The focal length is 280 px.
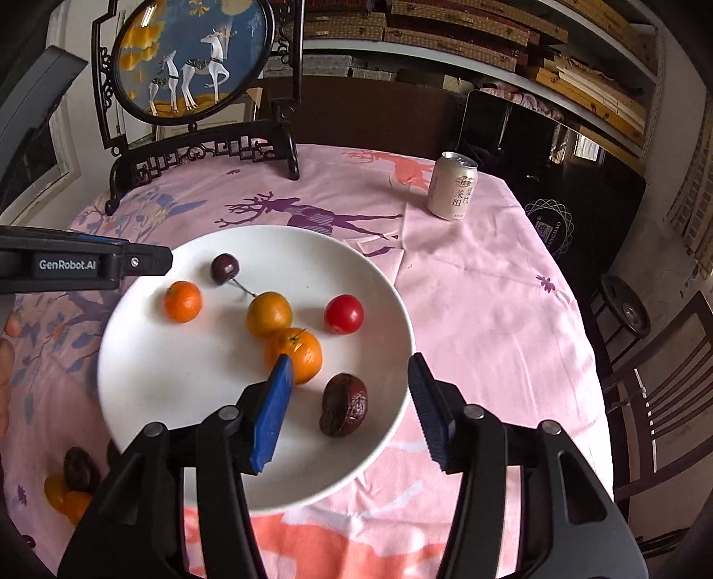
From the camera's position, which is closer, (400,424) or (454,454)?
(454,454)

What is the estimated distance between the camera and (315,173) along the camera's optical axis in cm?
44.7

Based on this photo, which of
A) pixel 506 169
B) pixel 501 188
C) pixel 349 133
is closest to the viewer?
pixel 501 188

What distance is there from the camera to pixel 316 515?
0.424 feet

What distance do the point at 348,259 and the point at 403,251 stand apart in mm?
74

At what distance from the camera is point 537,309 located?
0.833 ft

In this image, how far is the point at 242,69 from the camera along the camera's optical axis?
0.322 meters

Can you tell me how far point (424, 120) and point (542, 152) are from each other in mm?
484

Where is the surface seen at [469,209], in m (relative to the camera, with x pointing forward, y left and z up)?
(0.400, -0.187, 0.132)

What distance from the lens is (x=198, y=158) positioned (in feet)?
1.354

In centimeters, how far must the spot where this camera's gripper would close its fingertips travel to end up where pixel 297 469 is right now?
8.3

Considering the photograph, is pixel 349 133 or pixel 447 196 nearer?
pixel 447 196

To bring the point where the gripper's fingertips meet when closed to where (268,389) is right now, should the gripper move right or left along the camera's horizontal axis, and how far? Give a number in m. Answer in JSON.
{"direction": "left", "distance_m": 0.031}

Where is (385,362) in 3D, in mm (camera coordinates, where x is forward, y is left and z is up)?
(190, -23, -51)

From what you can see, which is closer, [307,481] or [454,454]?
[454,454]

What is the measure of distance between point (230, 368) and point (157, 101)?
18.68 inches

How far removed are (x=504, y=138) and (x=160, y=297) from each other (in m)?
1.108

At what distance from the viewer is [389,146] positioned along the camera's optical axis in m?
0.979

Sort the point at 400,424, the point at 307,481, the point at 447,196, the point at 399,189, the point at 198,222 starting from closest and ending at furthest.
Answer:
the point at 307,481, the point at 400,424, the point at 198,222, the point at 447,196, the point at 399,189

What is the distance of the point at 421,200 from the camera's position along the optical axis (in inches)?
15.91

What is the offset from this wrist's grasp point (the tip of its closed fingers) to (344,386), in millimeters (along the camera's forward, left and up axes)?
(30, 6, -22)

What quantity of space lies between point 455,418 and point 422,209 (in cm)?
35.5

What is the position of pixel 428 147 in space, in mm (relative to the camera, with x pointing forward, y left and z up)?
(945, -296, 563)

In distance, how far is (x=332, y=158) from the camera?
0.499 m

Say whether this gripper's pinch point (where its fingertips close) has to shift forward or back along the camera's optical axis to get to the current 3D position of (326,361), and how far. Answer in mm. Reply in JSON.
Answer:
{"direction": "forward", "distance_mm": 74}

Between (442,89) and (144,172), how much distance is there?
3.413 feet

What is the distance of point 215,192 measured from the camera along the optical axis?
1.249ft
